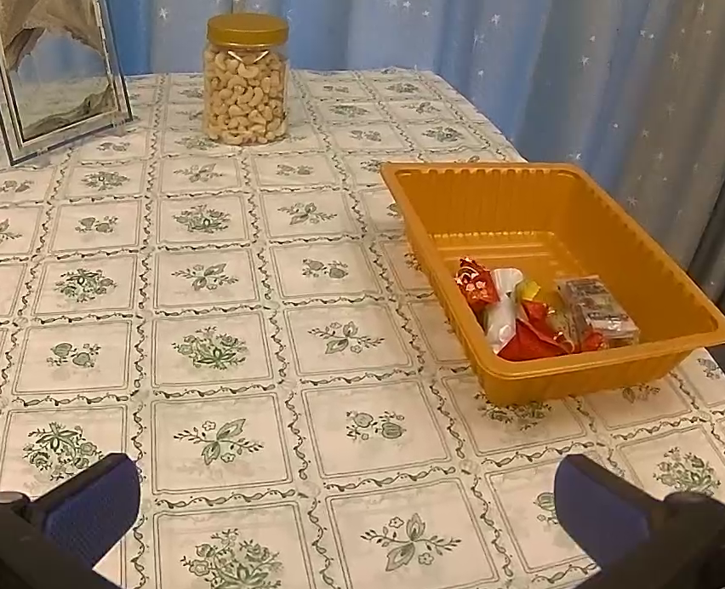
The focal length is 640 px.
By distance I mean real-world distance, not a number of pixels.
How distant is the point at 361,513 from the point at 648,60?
3.970 feet

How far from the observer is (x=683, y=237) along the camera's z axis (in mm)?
1415

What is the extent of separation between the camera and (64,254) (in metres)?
0.522

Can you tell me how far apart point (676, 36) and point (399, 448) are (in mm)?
1214

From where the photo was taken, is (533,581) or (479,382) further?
(479,382)

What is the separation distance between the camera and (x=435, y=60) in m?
1.026

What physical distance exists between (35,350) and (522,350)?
353 millimetres

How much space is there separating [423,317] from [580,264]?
18.7 centimetres

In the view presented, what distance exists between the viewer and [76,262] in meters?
0.513

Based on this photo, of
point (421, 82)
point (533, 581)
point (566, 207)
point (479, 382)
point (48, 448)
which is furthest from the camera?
point (421, 82)

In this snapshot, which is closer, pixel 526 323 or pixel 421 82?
pixel 526 323

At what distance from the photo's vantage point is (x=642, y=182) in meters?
1.401

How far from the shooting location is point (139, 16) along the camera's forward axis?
895 millimetres

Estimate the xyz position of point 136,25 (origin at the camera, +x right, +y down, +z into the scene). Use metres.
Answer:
(-0.356, -0.429, 0.903)

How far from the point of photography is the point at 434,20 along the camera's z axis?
977 mm

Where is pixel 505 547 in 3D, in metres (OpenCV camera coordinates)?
(0.084, 0.146, 0.343)

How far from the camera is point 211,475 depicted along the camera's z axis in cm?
36.4

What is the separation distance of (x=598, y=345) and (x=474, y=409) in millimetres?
109

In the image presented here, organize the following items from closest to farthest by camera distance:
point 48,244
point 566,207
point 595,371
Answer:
point 595,371 → point 48,244 → point 566,207

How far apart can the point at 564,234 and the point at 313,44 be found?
1.984 ft

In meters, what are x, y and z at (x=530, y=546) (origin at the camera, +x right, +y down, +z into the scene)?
(0.099, 0.148, 0.345)

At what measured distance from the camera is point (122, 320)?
1.522 ft

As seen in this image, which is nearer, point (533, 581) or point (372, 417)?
point (533, 581)
